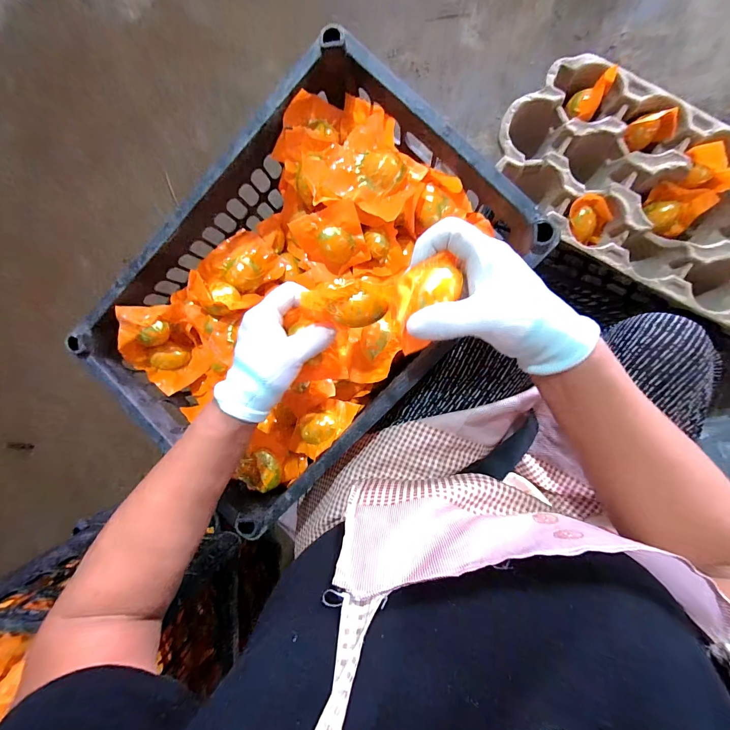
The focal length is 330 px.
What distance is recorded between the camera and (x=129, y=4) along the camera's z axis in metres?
0.85

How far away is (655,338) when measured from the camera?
32.8 centimetres

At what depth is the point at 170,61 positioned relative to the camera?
0.85 meters

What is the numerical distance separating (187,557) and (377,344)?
0.880 ft

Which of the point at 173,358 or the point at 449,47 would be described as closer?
the point at 173,358

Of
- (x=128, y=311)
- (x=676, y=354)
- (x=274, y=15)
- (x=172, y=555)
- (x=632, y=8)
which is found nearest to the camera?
(x=172, y=555)

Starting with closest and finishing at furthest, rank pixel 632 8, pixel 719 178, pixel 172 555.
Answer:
pixel 172 555 < pixel 719 178 < pixel 632 8

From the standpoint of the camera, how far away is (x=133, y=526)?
26.0cm

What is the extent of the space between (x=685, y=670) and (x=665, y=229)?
54.2 cm

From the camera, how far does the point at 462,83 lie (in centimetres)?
77.1

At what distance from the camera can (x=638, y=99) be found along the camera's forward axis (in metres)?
0.42

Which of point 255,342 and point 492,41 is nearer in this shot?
point 255,342

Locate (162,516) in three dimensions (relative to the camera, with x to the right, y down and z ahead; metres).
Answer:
(-0.165, 0.123, 0.268)

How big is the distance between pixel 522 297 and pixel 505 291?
13mm

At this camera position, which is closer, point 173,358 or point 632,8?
point 173,358

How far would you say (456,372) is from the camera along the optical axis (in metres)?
0.33

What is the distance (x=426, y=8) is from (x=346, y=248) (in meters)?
0.81

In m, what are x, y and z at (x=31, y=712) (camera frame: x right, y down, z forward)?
(-0.190, 0.198, 0.187)

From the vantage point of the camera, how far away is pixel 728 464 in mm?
528

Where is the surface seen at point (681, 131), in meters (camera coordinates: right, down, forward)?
(0.410, -0.302, 0.425)

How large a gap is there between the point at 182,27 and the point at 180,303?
92.5 centimetres

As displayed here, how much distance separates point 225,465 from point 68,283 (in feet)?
4.62

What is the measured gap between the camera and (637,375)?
1.088ft
